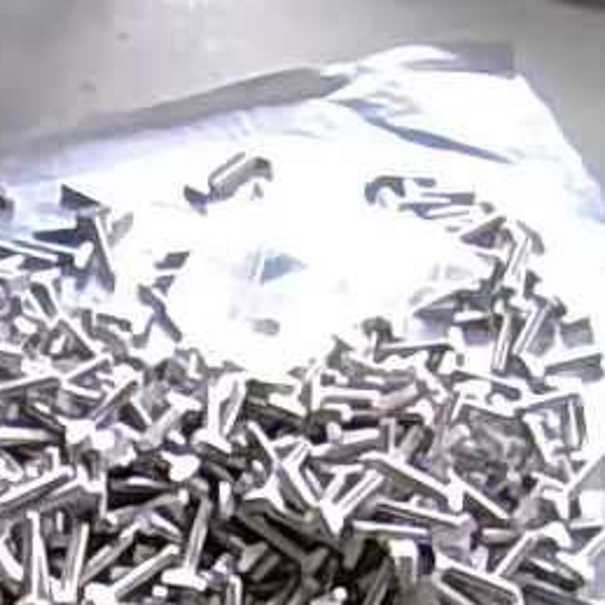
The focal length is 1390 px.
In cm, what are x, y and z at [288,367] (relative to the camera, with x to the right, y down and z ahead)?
(-0.9, 4.0, 83.8)

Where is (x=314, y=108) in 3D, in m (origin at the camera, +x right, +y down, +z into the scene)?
(0.008, -0.143, 1.043)

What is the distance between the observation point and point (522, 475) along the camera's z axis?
0.815 m

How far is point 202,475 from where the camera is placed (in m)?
0.759

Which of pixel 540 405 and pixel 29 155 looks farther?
pixel 29 155

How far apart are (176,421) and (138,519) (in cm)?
6.8

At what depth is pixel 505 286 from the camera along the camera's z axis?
3.016 ft

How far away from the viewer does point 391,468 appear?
0.768 meters

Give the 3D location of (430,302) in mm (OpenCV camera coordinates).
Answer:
(83, 0, 904)

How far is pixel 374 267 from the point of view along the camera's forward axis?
0.927m

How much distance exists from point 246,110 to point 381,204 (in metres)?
0.142

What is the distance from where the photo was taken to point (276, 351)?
33.22 inches

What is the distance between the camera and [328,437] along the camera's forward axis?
0.791 meters

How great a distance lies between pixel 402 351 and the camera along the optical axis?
0.888 metres

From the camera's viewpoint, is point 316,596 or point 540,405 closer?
point 316,596

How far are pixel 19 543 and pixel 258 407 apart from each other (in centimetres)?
16.6

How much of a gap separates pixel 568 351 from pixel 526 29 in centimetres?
34.1

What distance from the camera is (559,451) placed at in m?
0.835

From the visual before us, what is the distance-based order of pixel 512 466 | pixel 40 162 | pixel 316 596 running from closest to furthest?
pixel 316 596 < pixel 512 466 < pixel 40 162

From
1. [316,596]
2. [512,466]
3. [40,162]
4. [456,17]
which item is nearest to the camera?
[316,596]

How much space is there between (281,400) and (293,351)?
0.054 metres

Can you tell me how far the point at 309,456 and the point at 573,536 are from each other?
0.533ft

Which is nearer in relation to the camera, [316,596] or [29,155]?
[316,596]
